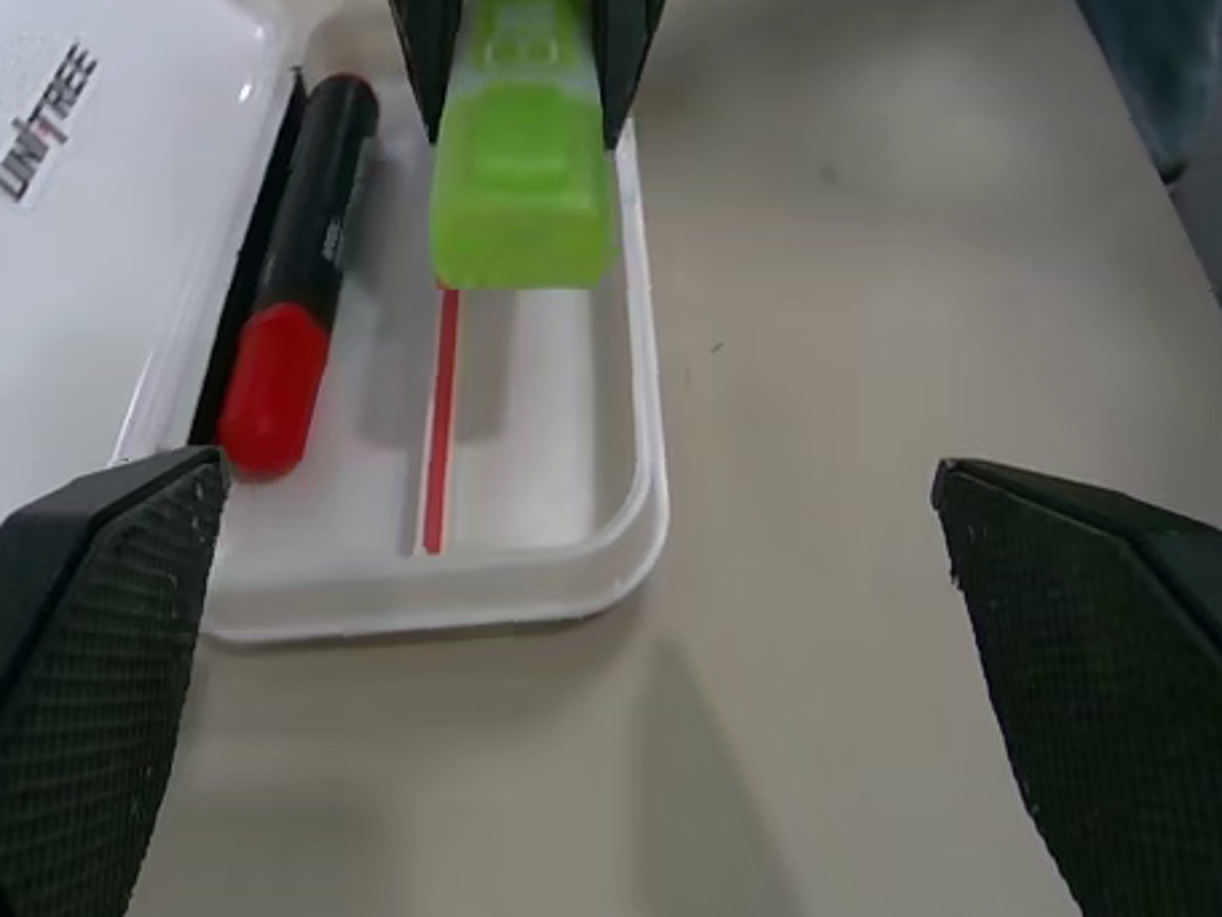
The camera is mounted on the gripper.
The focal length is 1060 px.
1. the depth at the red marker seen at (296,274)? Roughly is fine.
Its depth is about 21 cm.
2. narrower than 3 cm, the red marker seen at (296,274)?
Yes
